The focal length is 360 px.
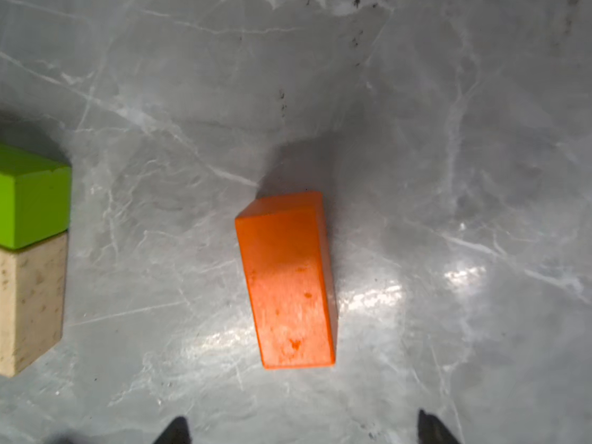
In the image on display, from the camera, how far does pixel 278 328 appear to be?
13.7cm

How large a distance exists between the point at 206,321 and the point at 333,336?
0.068m

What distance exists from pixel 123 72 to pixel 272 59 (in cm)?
6.4

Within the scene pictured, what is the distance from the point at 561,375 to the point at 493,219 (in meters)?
0.076

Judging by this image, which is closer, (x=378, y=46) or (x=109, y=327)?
(x=378, y=46)

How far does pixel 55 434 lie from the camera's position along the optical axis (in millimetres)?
205

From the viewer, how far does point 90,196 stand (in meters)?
0.165

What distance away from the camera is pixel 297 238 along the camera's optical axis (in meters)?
0.127

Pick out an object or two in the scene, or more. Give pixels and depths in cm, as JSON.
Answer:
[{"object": "orange block", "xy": [286, 280], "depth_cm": 13.2}]

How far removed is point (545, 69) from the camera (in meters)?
0.133

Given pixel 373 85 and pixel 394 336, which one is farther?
pixel 394 336

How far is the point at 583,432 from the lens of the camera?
0.540 ft

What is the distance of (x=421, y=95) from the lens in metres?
0.139

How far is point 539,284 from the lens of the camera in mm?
151

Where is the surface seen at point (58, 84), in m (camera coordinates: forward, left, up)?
(0.154, 0.103, 0.056)

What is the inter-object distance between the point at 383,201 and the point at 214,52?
3.50 inches

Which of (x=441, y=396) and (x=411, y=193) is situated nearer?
(x=411, y=193)

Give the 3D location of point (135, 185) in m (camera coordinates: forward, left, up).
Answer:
(0.161, 0.073, 0.015)
